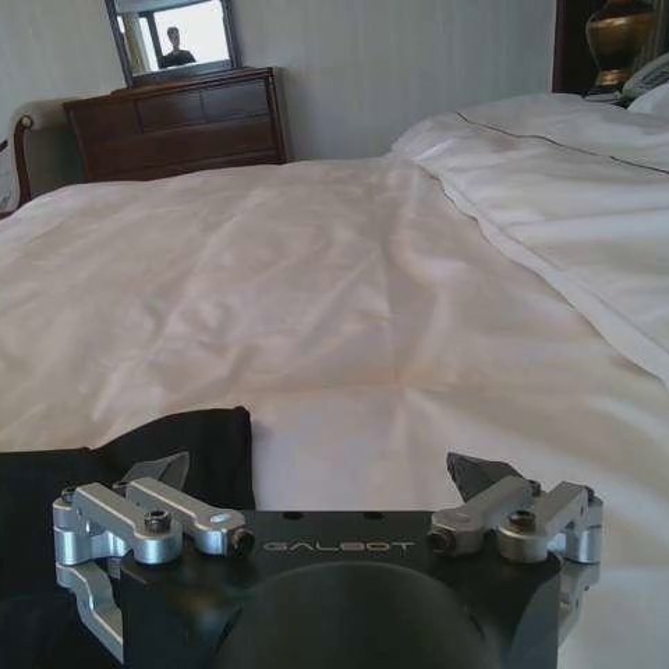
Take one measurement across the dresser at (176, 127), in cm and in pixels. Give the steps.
Actual size ≈ 112.9 cm
Edge pixels: (78, 142), (279, 113)
Size in the image = sqrt((279 - 78)^2 + (142 - 113)^2) = 203 px
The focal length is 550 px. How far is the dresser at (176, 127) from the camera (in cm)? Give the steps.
Depth = focal length * actual size / size in the image = 550 * 112.9 / 203 = 305.9 cm
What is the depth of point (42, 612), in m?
0.264
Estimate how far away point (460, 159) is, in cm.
91.2
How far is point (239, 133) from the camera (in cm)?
292.7
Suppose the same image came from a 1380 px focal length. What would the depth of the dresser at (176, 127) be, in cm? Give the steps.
Depth = focal length * actual size / size in the image = 1380 * 112.9 / 203 = 767.5 cm
